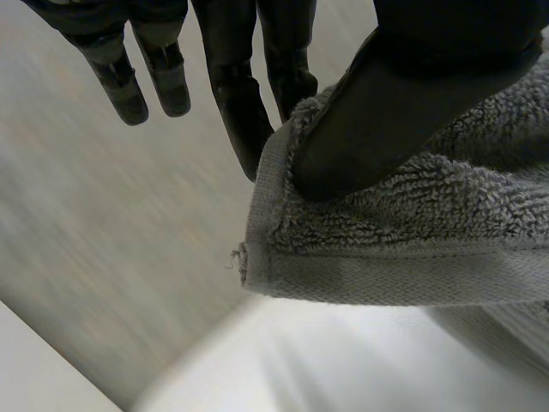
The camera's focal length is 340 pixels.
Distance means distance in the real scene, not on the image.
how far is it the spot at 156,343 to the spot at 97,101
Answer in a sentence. The distance is about 38.1 cm.
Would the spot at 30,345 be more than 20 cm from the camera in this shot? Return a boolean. true
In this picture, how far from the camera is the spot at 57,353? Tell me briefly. Depth: 48.4 cm.
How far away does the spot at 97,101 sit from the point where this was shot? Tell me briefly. About 48.8 cm.
